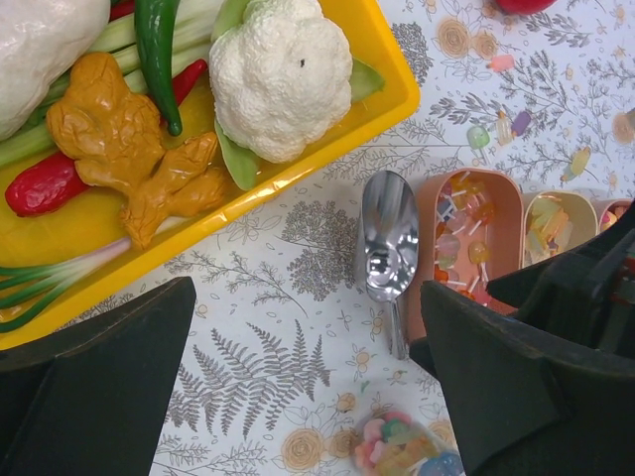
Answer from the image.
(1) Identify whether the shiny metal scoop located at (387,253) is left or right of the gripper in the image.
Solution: right
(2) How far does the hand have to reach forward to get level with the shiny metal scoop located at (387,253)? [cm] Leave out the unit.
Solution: 11.2
